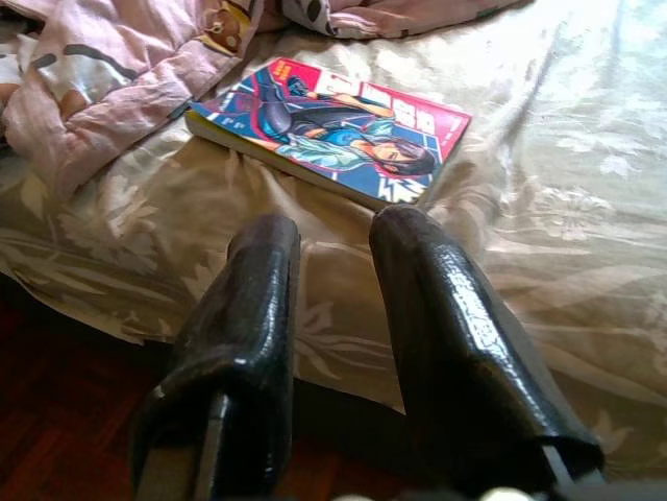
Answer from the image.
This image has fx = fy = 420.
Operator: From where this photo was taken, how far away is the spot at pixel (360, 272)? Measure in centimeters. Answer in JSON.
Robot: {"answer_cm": 29.9}
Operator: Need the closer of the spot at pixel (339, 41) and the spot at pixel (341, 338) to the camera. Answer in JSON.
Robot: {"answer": "spot at pixel (341, 338)"}
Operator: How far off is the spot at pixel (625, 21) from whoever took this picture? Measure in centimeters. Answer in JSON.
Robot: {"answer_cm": 52.6}
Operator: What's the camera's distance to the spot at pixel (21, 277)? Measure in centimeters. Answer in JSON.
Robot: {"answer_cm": 47.9}
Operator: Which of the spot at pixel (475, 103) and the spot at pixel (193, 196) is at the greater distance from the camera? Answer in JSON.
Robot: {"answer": "spot at pixel (475, 103)"}
